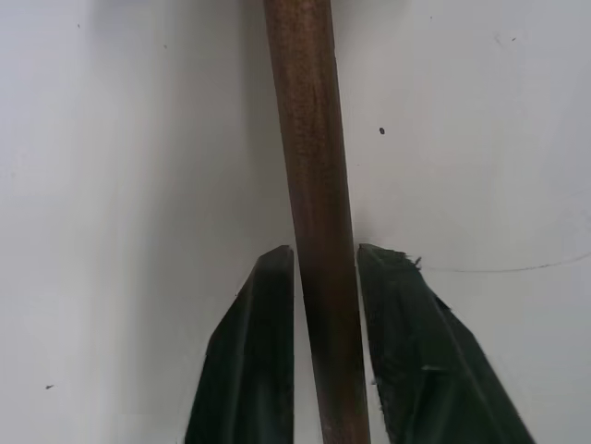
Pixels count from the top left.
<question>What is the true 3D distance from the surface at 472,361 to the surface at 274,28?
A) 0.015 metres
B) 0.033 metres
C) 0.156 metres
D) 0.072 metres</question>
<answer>D</answer>
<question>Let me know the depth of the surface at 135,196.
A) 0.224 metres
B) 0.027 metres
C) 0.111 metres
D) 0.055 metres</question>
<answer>C</answer>
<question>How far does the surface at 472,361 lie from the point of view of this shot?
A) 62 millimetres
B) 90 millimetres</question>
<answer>A</answer>
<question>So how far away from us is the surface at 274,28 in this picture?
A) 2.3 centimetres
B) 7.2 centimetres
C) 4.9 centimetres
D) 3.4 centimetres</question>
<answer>B</answer>
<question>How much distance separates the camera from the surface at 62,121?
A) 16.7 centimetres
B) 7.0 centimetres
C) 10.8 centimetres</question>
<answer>C</answer>
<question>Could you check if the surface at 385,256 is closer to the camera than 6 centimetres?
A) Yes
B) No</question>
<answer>B</answer>
